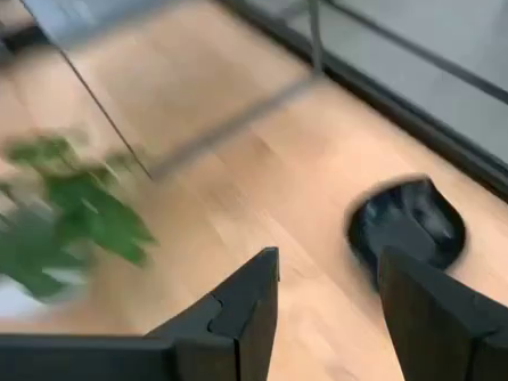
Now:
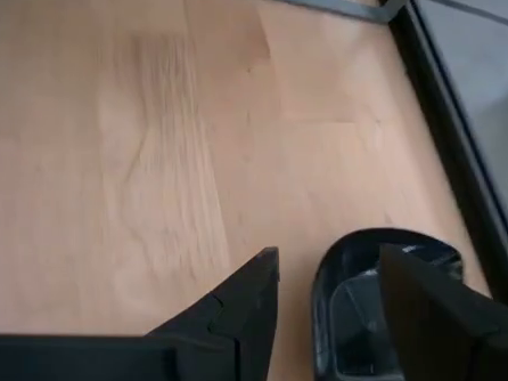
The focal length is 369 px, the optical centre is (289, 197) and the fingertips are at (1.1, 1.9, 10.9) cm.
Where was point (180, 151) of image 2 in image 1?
[256, 220]
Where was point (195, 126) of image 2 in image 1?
[256, 206]
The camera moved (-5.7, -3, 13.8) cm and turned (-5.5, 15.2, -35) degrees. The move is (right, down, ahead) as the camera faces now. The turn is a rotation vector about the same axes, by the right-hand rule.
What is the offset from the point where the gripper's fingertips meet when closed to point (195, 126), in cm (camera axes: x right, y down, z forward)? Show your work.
Same point in image 1: (256, 206)
Lens distortion: small
Corrected for the turn = (256, 206) rotated by (5.5, -15.2, 35) degrees = (170, 120)
Disparity in x = 170 − 195 = -25 px
Pixels from centre = 170 − 289 = -119 px
Depth = (focal length × move right − pixels from centre × move ahead) / disparity = (369 × (-5.7) − (-119) × 13.8) / (-25) = (-2103.3 − (-1642.2)) / (-25) = -461.1 / (-25) = 18.4 cm
Right of the camera = (x − centre x) × depth / focal length = (195 − 289) × 18.4 / 369 = -4.7 cm
Down from the camera = (y − centre y) × depth / focal length = (126 − 197) × 18.4 / 369 = -3.5 cm
From the fingertips = (right, down, depth) − fingertips = (-4.7, -3.5, 18.4) − (1.1, 1.9, 10.9) = (-5.8, -5.4, 7.5) cm
Between the fingers? no
